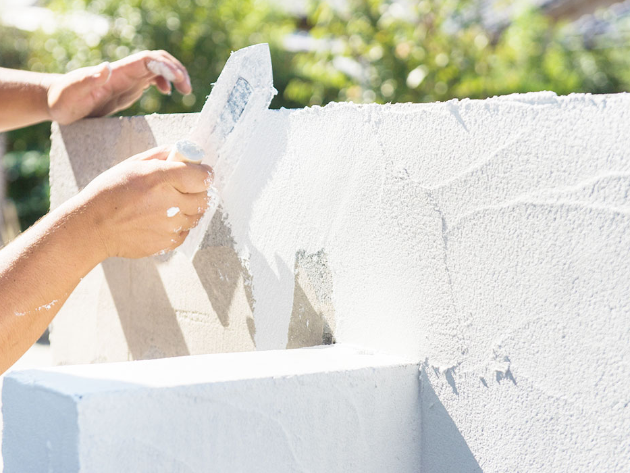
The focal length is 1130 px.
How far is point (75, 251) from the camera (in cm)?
108.6
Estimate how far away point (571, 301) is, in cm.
98.4
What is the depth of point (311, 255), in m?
1.191
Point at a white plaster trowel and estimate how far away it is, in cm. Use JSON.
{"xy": [226, 124], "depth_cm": 122.3}
